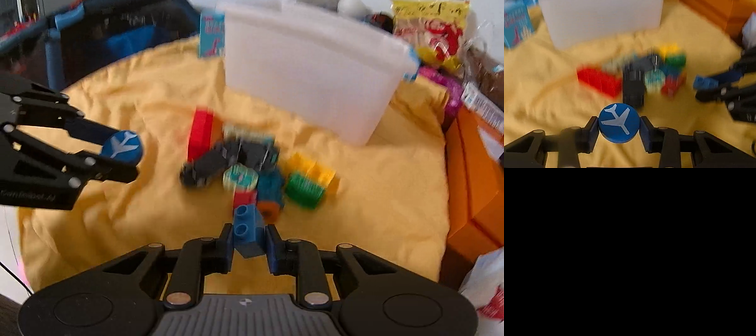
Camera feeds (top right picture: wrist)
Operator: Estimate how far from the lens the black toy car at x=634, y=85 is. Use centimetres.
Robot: 24.3 centimetres.
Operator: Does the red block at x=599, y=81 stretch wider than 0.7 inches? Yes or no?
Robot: Yes.
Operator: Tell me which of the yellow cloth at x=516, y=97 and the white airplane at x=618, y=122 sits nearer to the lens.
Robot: The white airplane.
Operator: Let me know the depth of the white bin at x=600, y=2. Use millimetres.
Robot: 284 millimetres.
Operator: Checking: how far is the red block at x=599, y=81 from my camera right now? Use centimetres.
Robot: 24.2 centimetres.
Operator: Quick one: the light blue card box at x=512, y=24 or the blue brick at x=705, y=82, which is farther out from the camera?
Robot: The light blue card box.
